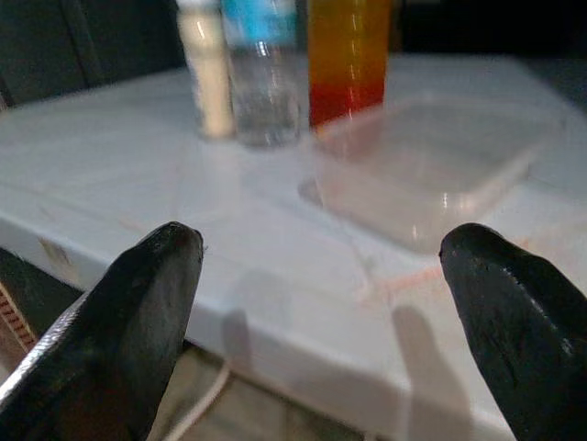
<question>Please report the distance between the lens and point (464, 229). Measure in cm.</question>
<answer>9.5 cm.</answer>
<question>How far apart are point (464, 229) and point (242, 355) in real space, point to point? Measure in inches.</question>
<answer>5.0 in.</answer>
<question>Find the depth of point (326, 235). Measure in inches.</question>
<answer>8.9 in.</answer>
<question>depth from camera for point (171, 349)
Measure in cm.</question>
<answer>8.1 cm.</answer>
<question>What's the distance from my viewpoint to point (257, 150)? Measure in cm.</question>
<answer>35.2 cm.</answer>
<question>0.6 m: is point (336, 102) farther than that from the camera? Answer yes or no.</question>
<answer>No.</answer>
